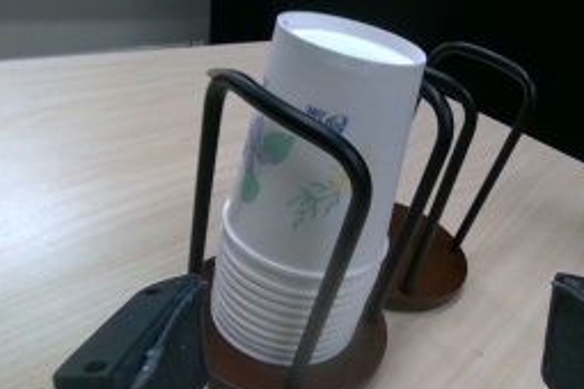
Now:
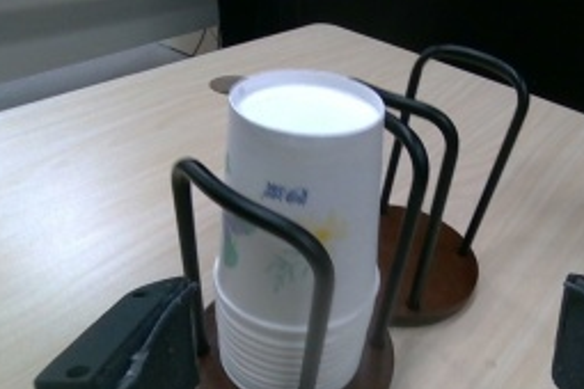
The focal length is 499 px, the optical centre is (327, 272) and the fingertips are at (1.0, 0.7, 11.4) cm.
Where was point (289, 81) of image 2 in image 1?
[330, 27]
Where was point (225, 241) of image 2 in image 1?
[246, 174]
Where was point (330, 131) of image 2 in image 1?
[379, 60]
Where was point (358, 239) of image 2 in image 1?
[386, 181]
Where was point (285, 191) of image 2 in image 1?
[325, 115]
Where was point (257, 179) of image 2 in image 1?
[298, 102]
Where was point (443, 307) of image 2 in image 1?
[434, 296]
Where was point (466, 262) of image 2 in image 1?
[456, 258]
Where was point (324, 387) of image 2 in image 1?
[322, 348]
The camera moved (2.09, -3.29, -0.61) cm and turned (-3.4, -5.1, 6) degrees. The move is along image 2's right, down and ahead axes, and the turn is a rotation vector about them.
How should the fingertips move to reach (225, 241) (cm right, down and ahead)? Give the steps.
Match in image 1: (246, 174)
Lens distortion: small
Without the rotation = (246, 174) rotated by (3.4, 5.1, -6) degrees = (279, 151)
Disparity in y = 151 − 241 = -90 px
Pixels from centre = 151 − 272 = -121 px
Depth = (focal length × move down − pixels from centre × move ahead) ÷ disparity = (499 × (-3.29) − (-121) × (-0.61)) ÷ (-90) = (-1641.71 − 73.81) ÷ (-90) = -1715.52 ÷ (-90) = 19.1 cm
Right of the camera = (x − centre x) × depth ÷ focal length = (225 − 327) × 19.1 ÷ 499 = -3.9 cm
Down from the camera = (y − centre y) × depth ÷ focal length = (241 − 272) × 19.1 ÷ 499 = -1.2 cm
From the fingertips = (right, down, depth) − fingertips = (-3.9, -1.2, 19.1) − (1.0, 0.7, 11.4) = (-4.9, -1.9, 7.7) cm
Between the fingers? no
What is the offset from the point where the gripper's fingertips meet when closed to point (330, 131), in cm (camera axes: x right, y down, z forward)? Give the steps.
Match in image 1: (379, 60)
Lens distortion: small
Without the rotation = (379, 60) rotated by (3.4, 5.1, -6) degrees = (401, 15)
Disparity in y = 15 − 131 = -116 px
Pixels from centre = 15 − 272 = -257 px
Depth = (focal length × move down − pixels from centre × move ahead) ÷ disparity = (499 × (-3.29) − (-257) × (-0.61)) ÷ (-116) = (-1641.71 − 156.77) ÷ (-116) = -1798.48 ÷ (-116) = 15.5 cm
Right of the camera = (x − centre x) × depth ÷ focal length = (330 − 327) × 15.5 ÷ 499 = 0.1 cm
Down from the camera = (y − centre y) × depth ÷ focal length = (131 − 272) × 15.5 ÷ 499 = -4.4 cm
From the fingertips = (right, down, depth) − fingertips = (0.1, -4.4, 15.5) − (1.0, 0.7, 11.4) = (-0.9, -5.1, 4.1) cm
Between the fingers? no
